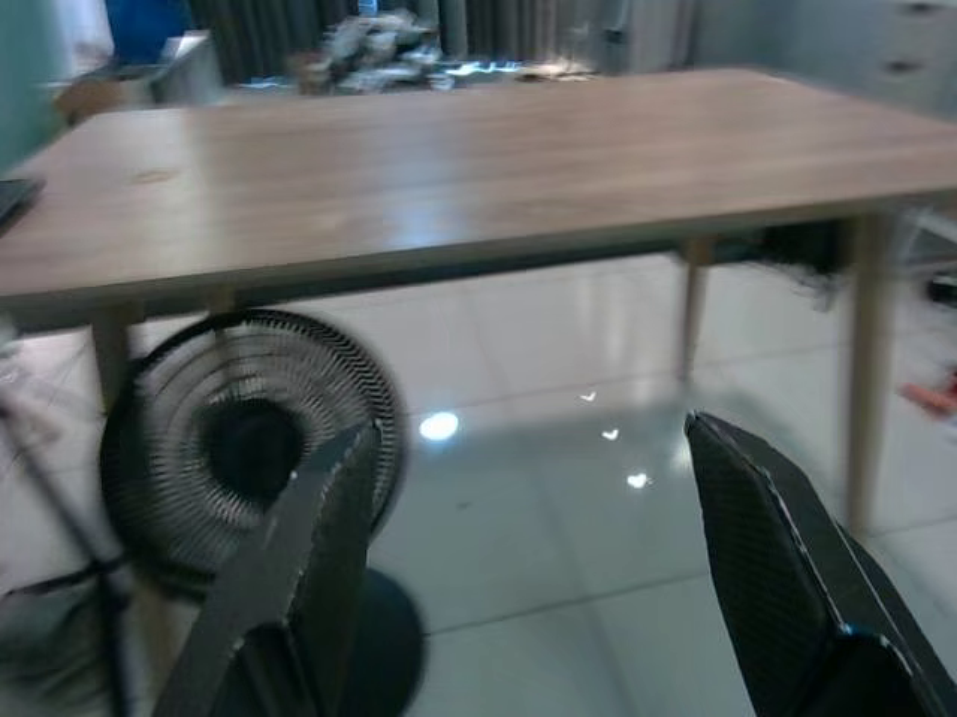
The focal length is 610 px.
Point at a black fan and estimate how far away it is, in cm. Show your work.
Location: (220, 411)
Endpoints: (104, 496), (390, 386)
Span in pixels = sqrt((390 - 104)^2 + (496 - 386)^2) = 306 px
Physical span: about 27.3 cm
Depth = focal length * physical span / span in pixels = 610 * 27.3 / 306 = 54.4 cm
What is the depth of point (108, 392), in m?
0.525
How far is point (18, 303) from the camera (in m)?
0.394
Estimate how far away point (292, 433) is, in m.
0.585
